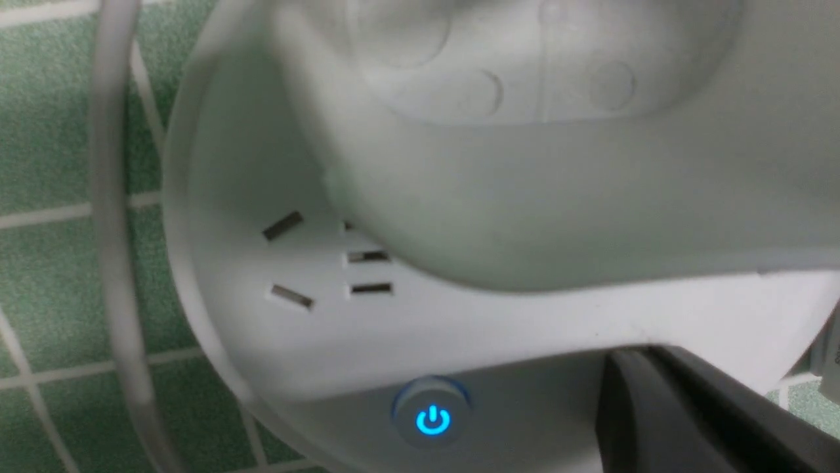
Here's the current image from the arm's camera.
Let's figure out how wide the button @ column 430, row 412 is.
15 mm
